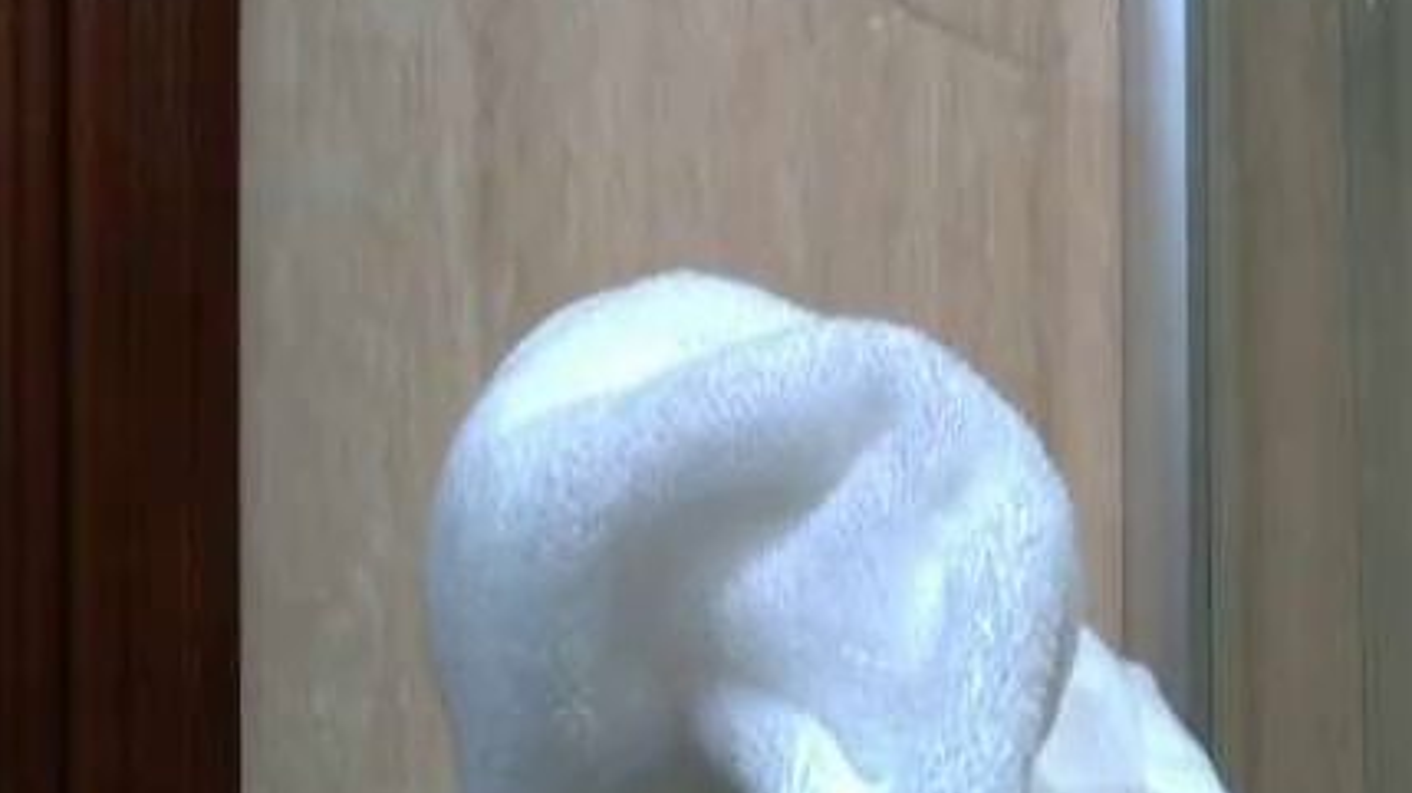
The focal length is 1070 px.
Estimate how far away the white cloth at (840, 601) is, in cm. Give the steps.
True size ≈ 10.4 cm
Opposite edges: (449, 707), (1075, 538)
Apparent size = √((1075 − 449)² + (707 − 538)²) = 648 px
Depth = focal length × true size / apparent size = 1070 × 10.4 / 648 = 17.2 cm
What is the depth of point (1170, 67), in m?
0.641
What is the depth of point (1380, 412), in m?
0.571
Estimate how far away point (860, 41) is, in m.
0.509
